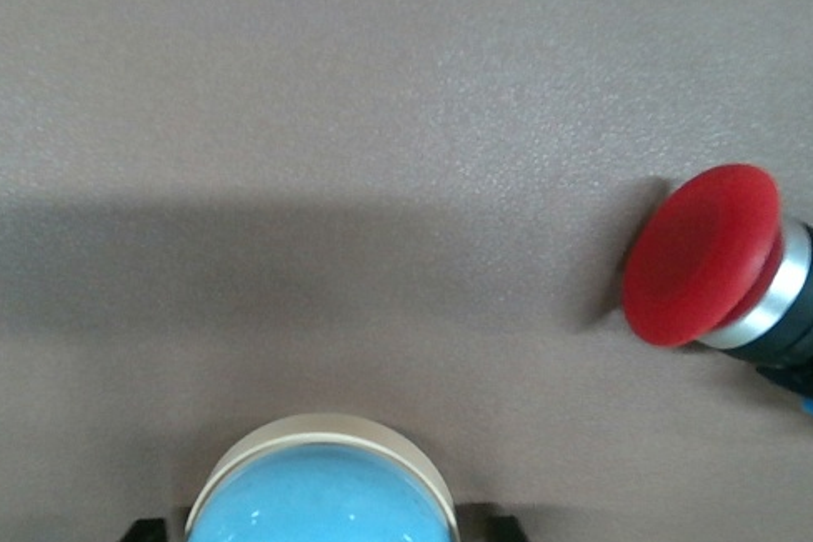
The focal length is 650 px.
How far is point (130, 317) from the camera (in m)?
0.148
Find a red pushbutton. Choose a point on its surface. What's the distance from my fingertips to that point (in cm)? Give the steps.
Where the fingertips would meet: at (326, 537), depth ≈ 16.4 cm
Red pushbutton: at (703, 262), depth ≈ 11.8 cm
Ahead = object depth - fingertip depth = 11.8 - 16.4 = -4.6 cm
Right of the fingertips ≈ 7.3 cm
Down from the fingertips ≈ -6.7 cm
Total distance = √(ahead² + right² + down²) = √((-4.6)² + 7.3² + (-6.7)²) = 10.9 cm
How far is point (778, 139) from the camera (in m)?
0.141
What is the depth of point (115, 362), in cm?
15.0
